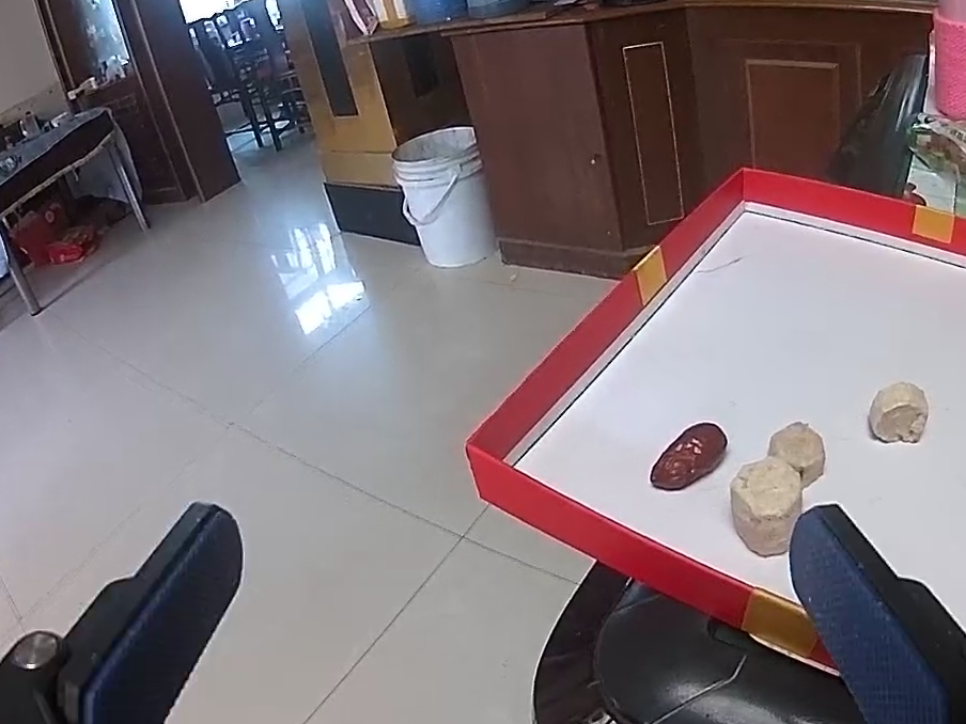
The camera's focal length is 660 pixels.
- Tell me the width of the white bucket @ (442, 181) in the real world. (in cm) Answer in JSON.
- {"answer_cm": 25.6}
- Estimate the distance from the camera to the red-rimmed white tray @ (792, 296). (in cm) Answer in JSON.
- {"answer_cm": 31.2}
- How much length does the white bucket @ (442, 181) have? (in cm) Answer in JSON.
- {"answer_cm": 43.7}
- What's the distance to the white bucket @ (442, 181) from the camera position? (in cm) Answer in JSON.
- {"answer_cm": 189.2}
